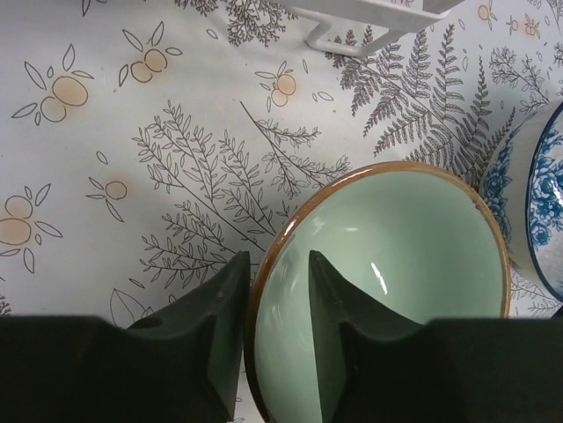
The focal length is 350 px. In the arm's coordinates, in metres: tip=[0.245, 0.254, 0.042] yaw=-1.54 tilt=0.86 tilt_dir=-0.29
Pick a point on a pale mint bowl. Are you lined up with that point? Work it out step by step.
Pale mint bowl: at (405, 265)
Where the gripper would land if lowered straight down: (261, 250)
Gap right in the picture ≈ 0.064 m
Gap up in the picture ≈ -0.007 m
Picture right, in the arm's axes = (cos(yaw), sin(yaw)) = (cos(-1.54), sin(-1.54)) = (0.031, -1.000)
Picture up, in the arm's axes = (-sin(yaw), cos(yaw)) = (1.000, 0.031)
Move = gap right * picture right + gap up * picture up = 0.064 * (0.031, -1.000) + (-0.007) * (1.000, 0.031) = (-0.005, -0.064) m
Target = tip + move = (0.245, 0.254) + (-0.005, -0.064) = (0.240, 0.190) m
Length of the move = sqrt((-0.005)^2 + (-0.064)^2) = 0.064 m
Lined up (within 0.02 m)? 0.064 >= 0.02, so no
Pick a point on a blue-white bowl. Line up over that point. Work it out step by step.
Blue-white bowl: at (541, 203)
Where the gripper would land if lowered straight down: (261, 250)
Gap right in the picture ≈ 0.190 m
Gap up in the picture ≈ 0.022 m
Picture right, in the arm's axes = (cos(yaw), sin(yaw)) = (cos(-1.54), sin(-1.54)) = (0.031, -1.000)
Picture up, in the arm's axes = (-sin(yaw), cos(yaw)) = (1.000, 0.031)
Move = gap right * picture right + gap up * picture up = 0.190 * (0.031, -1.000) + 0.022 * (1.000, 0.031) = (0.028, -0.189) m
Target = tip + move = (0.245, 0.254) + (0.028, -0.189) = (0.273, 0.065) m
Length of the move = sqrt(0.028^2 + (-0.189)^2) = 0.191 m
Lined up before moving (within 0.02 m)? 0.191 >= 0.02, so no
